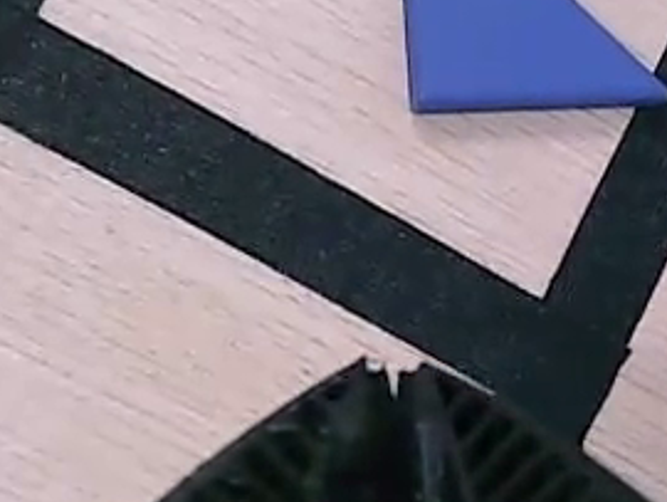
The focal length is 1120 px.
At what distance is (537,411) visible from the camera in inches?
7.86

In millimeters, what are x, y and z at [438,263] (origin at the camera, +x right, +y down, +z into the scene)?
(19, 2, 200)

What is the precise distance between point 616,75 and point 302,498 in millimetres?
116

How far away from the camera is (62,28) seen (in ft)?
0.648

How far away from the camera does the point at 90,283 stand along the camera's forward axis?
195 millimetres

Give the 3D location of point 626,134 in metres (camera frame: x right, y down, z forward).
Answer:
(0.054, -0.022, 0.205)

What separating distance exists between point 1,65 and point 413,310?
0.080 meters

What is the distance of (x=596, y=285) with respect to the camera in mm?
202

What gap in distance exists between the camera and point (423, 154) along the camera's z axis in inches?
7.92

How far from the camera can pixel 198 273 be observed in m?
0.197

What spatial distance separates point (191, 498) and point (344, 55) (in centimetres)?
11.0

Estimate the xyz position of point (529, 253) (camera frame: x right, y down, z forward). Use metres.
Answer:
(0.036, 0.000, 0.202)

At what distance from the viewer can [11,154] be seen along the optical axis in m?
0.195

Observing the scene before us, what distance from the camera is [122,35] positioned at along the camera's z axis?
19.8cm

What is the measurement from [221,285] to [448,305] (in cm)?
4.0

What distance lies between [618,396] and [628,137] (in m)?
0.048

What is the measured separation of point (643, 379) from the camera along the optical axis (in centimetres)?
20.2
